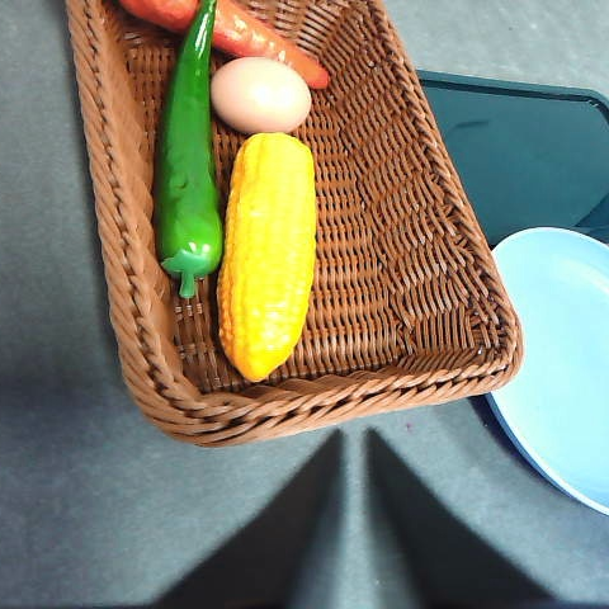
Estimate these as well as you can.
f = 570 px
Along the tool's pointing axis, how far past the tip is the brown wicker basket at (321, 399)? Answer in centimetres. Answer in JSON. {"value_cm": 10.6}
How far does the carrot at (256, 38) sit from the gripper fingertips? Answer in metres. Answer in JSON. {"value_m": 0.307}
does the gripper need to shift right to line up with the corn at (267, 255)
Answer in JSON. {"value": false}
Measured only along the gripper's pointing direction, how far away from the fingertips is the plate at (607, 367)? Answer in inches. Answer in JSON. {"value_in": 10.6}
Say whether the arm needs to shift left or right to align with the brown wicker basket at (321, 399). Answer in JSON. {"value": "left"}
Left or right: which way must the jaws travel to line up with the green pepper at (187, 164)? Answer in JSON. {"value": "left"}
